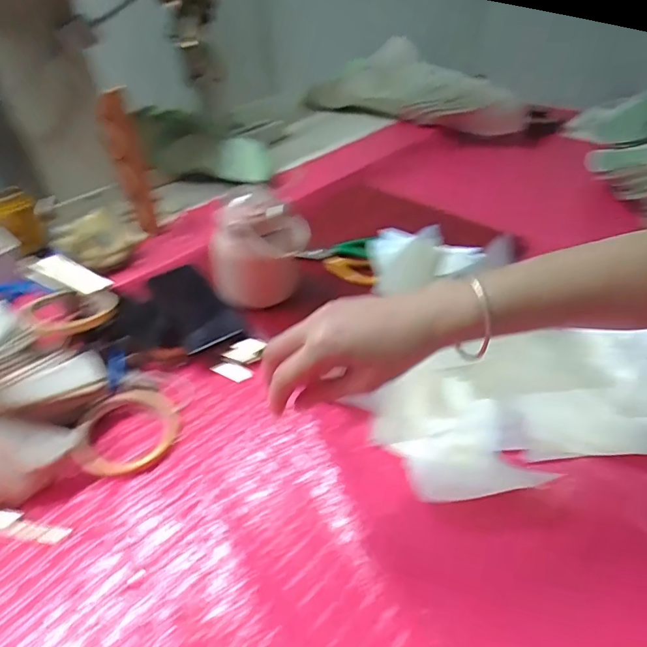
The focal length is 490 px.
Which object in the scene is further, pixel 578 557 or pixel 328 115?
pixel 328 115

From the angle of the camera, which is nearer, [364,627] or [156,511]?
[364,627]

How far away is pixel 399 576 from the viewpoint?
1.188 feet

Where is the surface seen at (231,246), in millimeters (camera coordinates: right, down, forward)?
(-104, -86, 549)

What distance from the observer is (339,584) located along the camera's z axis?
363mm

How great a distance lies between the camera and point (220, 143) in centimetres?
82.9

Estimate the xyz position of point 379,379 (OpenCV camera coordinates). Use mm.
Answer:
(36, 36, 314)

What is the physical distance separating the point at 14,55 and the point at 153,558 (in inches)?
28.05

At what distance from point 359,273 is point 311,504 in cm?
32.0

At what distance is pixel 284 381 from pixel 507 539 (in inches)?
8.50

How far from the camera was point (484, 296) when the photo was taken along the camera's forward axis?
309 millimetres

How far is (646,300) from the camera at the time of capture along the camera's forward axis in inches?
12.40

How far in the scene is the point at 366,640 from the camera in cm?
33.4

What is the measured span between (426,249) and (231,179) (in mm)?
426

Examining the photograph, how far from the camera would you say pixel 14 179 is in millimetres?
744

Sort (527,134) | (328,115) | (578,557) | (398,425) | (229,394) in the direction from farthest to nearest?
(328,115) > (527,134) > (229,394) > (398,425) > (578,557)

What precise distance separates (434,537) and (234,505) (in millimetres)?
168

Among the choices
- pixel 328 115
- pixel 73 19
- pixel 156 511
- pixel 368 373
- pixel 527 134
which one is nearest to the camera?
pixel 368 373

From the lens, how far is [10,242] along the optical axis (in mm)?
618

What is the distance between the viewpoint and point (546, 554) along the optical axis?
1.192 ft

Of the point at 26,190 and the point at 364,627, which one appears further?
the point at 26,190

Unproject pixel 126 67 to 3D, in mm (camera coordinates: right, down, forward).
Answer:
(-413, -538, 1023)

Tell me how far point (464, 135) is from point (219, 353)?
2.534 ft
